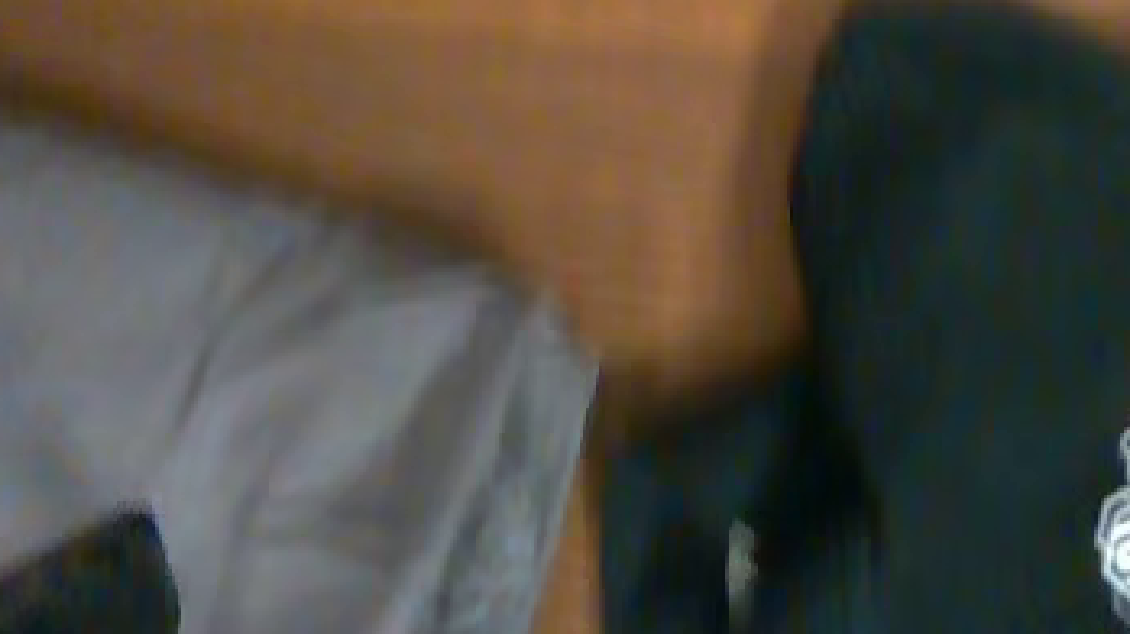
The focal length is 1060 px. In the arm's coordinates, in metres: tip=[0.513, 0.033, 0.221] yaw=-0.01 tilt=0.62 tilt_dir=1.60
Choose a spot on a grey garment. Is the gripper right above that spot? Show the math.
Grey garment: pixel (4, 331)
Going straight down, the gripper lands at: (699, 428)
Gap right in the picture ~ -0.187 m
Gap up in the picture ~ 0.025 m
Picture right, in the arm's axes = (cos(yaw), sin(yaw)) = (cos(-0.01), sin(-0.01)) = (1.000, -0.010)
Picture up, in the arm's axes = (-sin(yaw), cos(yaw)) = (0.010, 1.000)
Move = gap right * picture right + gap up * picture up = -0.187 * (1.000, -0.010) + 0.025 * (0.010, 1.000) = (-0.187, 0.027) m
Target = tip + move = (0.513, 0.033) + (-0.187, 0.027) = (0.326, 0.060) m
Distance to move = sqrt((-0.187)**2 + 0.027**2) = 0.189 m
Lined up (within 0.02 m)? 0.189 >= 0.02, so no
